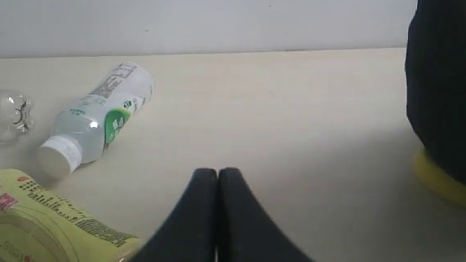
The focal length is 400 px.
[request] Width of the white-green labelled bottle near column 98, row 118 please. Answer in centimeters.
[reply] 6.0 centimeters
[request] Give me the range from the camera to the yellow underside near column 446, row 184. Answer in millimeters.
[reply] 384 millimeters
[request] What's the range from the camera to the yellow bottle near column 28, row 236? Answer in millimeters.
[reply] 293 millimeters
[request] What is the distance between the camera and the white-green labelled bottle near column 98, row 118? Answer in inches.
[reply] 17.2 inches
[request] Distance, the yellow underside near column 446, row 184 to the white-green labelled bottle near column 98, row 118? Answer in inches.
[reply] 14.0 inches
